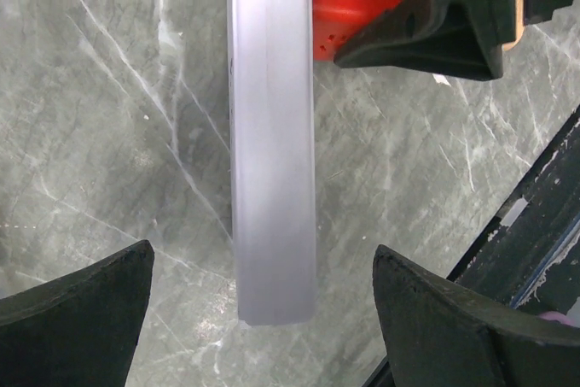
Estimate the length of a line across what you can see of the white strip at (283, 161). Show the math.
True span ≈ 3.1 cm
Edge pixels: (232, 163), (313, 161)
Span in pixels = √((313 - 232)² + (163 - 161)²) = 81 px
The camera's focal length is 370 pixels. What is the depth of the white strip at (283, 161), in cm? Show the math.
Distance = focal length · true span / span in pixels = 370 · 3.1 / 81 = 14.2 cm
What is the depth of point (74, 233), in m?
0.21
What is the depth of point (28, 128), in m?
0.20
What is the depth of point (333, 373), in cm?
27.8
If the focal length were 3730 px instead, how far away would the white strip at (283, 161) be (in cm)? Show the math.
Distance = focal length · true span / span in pixels = 3730 · 3.1 / 81 = 142.8 cm
